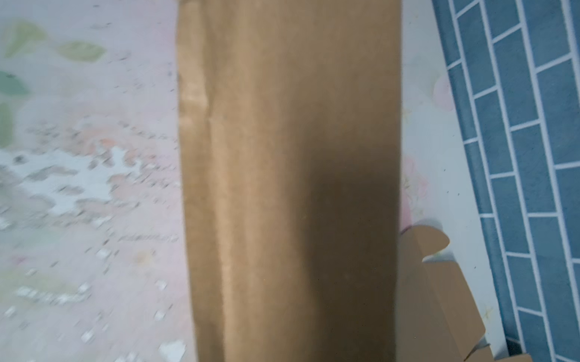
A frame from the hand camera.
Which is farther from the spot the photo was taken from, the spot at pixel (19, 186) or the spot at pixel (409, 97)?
the spot at pixel (409, 97)
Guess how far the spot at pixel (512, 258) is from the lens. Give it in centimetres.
39.1 centimetres
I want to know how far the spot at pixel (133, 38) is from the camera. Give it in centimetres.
23.6 centimetres
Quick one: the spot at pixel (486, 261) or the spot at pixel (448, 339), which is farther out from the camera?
the spot at pixel (486, 261)
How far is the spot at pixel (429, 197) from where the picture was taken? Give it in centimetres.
35.7 centimetres
